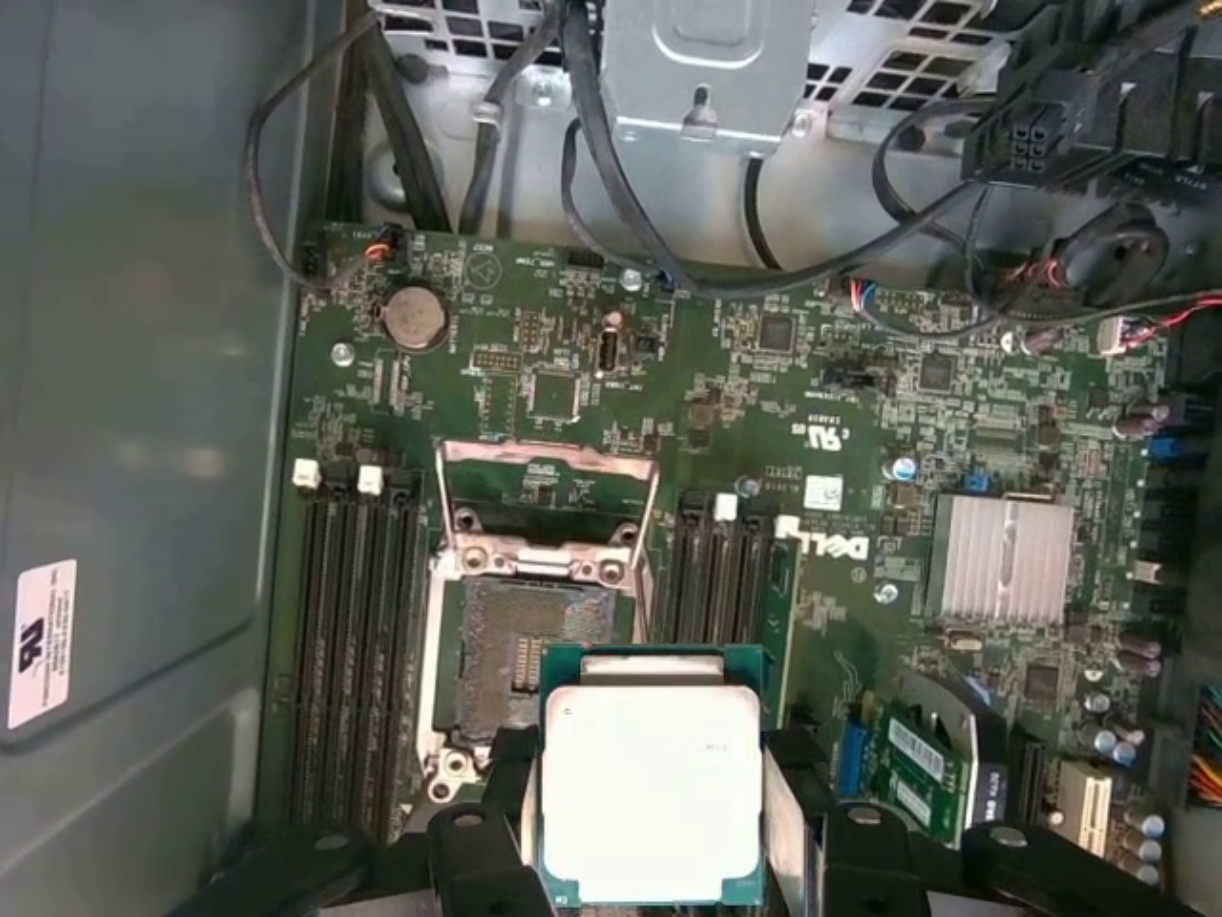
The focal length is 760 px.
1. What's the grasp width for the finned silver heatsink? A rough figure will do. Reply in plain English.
The width of the finned silver heatsink is 5 cm.
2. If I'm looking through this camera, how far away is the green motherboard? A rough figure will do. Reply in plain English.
The green motherboard lies at roughly 26 cm from the camera.
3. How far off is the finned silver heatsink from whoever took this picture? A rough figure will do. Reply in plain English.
The depth at the finned silver heatsink is 26 cm.
